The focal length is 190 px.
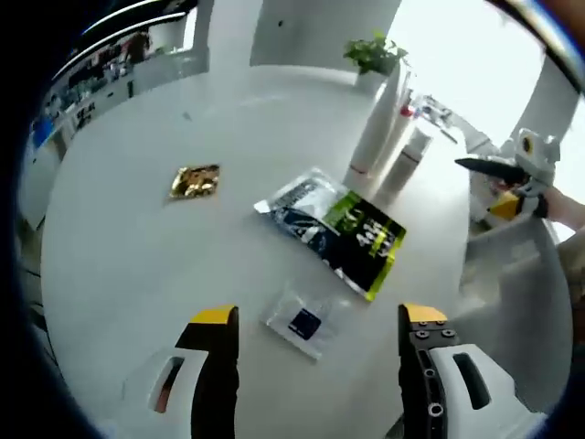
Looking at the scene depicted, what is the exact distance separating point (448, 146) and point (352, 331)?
2.668ft

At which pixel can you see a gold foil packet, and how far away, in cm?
[194, 181], 21.1 cm

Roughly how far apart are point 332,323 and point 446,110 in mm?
1629

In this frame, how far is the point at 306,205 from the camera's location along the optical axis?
222mm

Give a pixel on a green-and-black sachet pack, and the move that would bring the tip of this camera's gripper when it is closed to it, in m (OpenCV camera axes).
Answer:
[340, 231], offset (0.034, -0.043, 0.085)

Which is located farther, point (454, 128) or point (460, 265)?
point (454, 128)

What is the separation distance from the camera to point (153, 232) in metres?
0.16

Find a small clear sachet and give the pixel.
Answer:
[302,320]

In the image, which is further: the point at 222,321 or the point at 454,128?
the point at 454,128

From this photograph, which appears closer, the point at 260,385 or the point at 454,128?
the point at 260,385

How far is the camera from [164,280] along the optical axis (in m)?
0.14

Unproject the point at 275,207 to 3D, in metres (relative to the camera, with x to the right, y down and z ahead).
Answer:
(-0.039, -0.020, 0.212)

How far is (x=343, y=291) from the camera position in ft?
0.57

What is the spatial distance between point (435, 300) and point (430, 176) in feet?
0.95

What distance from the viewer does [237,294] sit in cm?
15.1

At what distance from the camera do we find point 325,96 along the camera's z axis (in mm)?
545

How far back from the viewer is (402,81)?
142 millimetres

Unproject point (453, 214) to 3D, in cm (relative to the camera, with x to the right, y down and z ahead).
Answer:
(27.9, -2.0, 30.4)

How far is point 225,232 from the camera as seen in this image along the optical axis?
18.3cm

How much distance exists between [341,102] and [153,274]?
2.100ft
